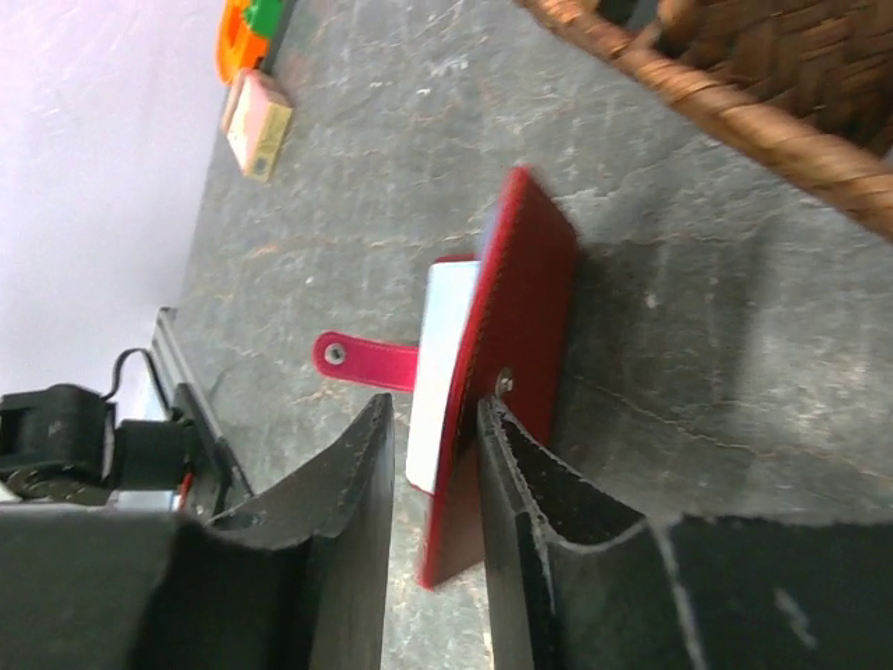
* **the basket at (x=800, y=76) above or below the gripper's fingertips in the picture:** Above
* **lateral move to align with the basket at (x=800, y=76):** Right by 7.3 centimeters
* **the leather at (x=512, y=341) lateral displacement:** Right by 2.0 centimeters
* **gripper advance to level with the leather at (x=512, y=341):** 1.9 centimeters
